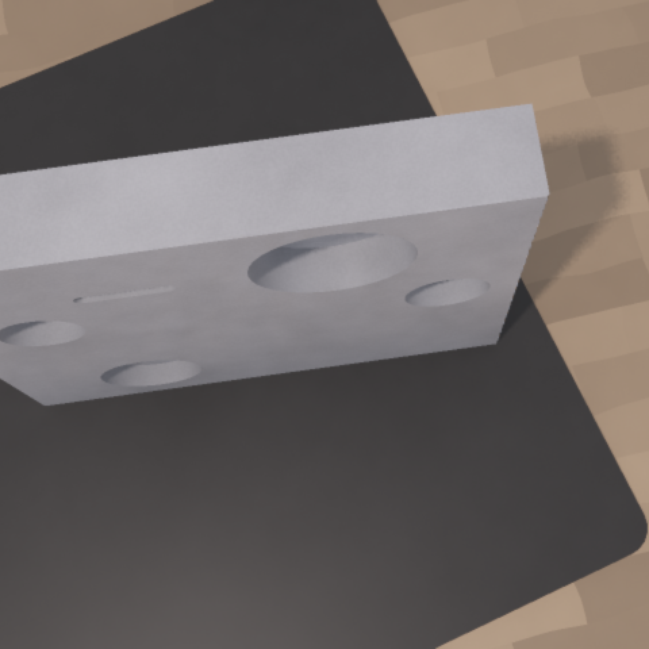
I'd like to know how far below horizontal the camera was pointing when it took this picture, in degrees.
74

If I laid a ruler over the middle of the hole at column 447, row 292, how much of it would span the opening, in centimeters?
3

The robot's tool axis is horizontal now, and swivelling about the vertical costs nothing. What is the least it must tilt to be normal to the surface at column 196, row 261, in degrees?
0

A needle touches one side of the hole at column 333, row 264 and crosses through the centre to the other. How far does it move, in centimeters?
5

